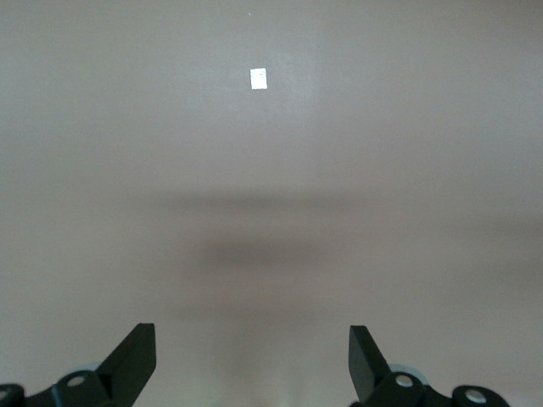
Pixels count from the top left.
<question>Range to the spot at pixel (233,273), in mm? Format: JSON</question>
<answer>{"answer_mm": 593}</answer>
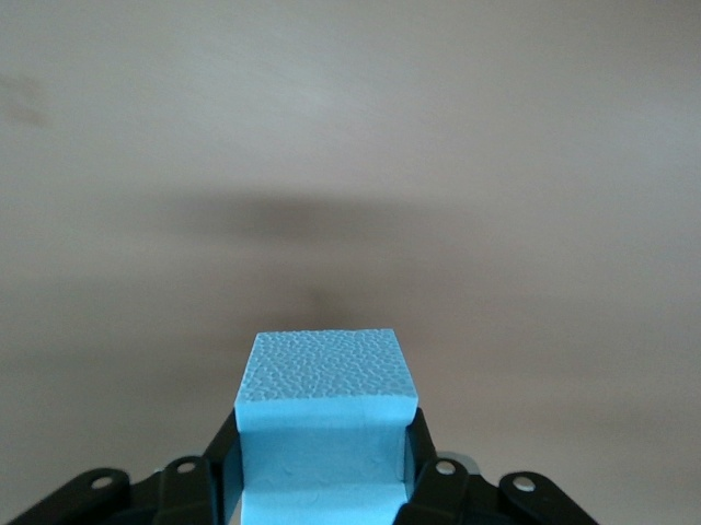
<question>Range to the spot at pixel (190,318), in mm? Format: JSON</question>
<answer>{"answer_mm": 317}</answer>
